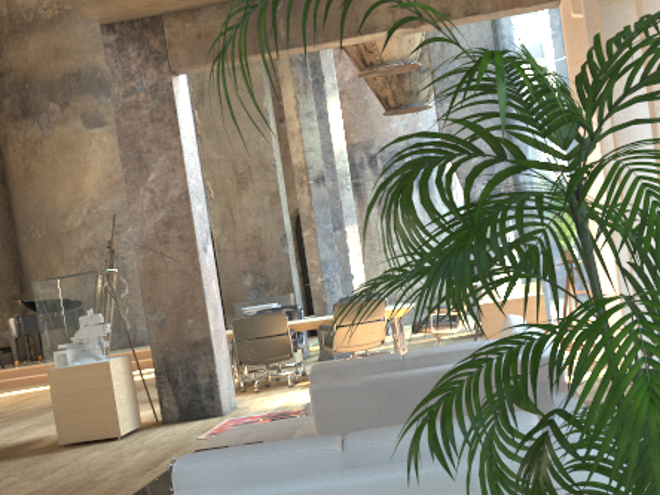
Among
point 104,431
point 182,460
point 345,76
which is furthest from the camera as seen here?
point 345,76

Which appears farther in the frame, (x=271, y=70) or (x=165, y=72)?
(x=271, y=70)

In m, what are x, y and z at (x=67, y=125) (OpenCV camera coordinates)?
(-5.28, -2.43, 26.49)

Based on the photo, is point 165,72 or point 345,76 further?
point 345,76

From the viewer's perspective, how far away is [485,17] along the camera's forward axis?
1235cm

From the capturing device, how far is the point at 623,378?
7.42ft

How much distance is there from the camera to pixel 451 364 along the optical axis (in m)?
6.96

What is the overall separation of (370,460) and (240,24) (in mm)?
1531

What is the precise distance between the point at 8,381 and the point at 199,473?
2102cm

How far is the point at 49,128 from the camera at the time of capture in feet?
87.4

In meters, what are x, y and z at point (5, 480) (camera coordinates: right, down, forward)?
(-2.50, 1.79, 9.85)

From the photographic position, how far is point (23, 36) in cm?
2684

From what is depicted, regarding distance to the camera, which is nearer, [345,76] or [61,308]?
[345,76]

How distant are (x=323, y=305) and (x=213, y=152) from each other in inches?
116

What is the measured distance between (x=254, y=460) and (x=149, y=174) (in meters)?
8.98

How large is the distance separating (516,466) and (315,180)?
1505 cm

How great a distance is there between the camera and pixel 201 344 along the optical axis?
41.0ft

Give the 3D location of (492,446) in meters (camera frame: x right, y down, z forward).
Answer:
(0.36, 0.44, 2.84)

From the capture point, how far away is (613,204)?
2.44 metres

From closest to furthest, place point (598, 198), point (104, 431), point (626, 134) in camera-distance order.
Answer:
point (598, 198)
point (626, 134)
point (104, 431)

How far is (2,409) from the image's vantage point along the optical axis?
1828cm

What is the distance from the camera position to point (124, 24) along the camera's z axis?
12.6 metres

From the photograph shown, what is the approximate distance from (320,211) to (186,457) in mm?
14722
